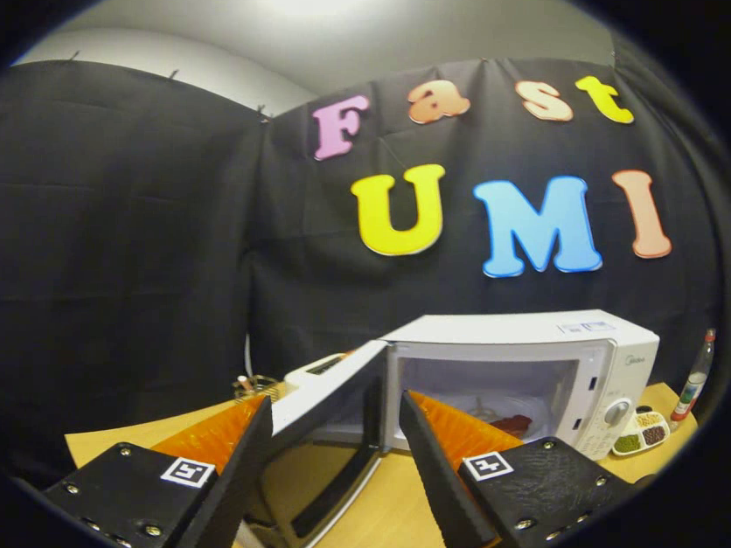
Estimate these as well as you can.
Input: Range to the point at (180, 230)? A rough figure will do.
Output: 85 cm
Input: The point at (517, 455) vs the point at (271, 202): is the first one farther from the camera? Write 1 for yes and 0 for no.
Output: 0
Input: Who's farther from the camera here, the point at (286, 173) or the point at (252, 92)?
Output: the point at (252, 92)
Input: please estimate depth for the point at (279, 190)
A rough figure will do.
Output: 107 cm
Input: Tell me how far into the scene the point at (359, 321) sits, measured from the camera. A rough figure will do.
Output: 89 cm
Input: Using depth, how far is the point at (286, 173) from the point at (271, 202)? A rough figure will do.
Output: 16 cm
